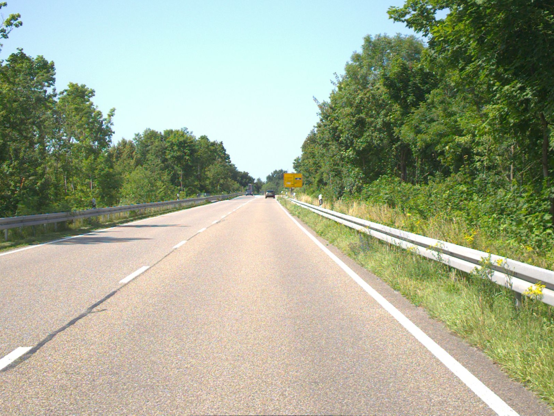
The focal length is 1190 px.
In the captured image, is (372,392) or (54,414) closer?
(54,414)

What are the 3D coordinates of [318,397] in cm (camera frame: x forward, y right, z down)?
(866, 30, 137)

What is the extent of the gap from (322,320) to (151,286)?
5.12 metres

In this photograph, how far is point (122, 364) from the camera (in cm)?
1032

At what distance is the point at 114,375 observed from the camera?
964 cm

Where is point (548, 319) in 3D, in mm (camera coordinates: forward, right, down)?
(9887, 2262, 918)

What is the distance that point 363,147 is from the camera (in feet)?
238

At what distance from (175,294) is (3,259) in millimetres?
9167

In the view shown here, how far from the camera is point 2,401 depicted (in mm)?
8573

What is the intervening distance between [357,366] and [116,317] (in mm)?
4492

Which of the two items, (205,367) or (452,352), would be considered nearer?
(205,367)

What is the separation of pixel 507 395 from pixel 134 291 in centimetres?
944

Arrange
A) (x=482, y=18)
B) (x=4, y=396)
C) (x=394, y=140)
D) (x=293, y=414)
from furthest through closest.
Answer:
(x=394, y=140) > (x=482, y=18) > (x=4, y=396) > (x=293, y=414)

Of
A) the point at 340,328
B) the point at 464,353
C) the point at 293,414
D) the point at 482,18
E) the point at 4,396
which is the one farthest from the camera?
the point at 482,18

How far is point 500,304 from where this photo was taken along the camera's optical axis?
40.4 ft

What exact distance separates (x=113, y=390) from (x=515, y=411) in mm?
2969

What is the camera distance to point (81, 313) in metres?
14.3

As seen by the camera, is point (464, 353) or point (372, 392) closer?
point (372, 392)

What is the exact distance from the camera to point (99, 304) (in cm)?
1538

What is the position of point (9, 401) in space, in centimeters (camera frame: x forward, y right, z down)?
(841, -190, 136)

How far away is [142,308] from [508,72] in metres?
14.5

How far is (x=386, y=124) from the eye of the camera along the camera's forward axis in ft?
207

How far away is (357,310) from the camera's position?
583 inches
